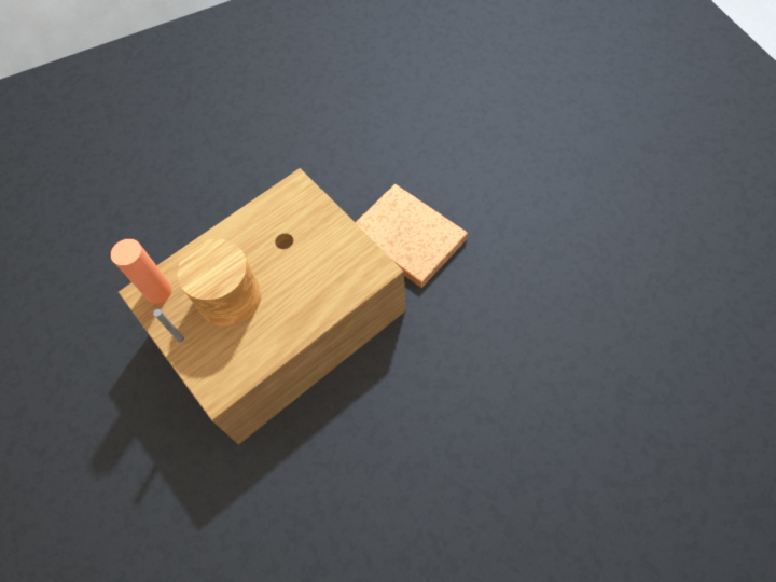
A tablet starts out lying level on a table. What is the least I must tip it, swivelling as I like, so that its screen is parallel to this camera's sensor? 27 deg
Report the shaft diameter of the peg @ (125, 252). 1.8 centimeters
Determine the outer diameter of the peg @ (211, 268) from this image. 4.3 centimeters
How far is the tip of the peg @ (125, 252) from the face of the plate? 5.3 centimeters
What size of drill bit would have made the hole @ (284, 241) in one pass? 1.3 centimeters
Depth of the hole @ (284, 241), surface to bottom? 1.0 centimeters
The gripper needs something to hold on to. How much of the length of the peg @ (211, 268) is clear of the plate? 4.0 centimeters
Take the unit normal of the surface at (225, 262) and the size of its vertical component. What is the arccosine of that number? 0 deg
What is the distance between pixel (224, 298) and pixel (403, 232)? 17.2 centimeters
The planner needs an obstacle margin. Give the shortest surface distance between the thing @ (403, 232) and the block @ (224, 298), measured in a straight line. 1.0 centimeters
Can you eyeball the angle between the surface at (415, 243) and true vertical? 90 deg
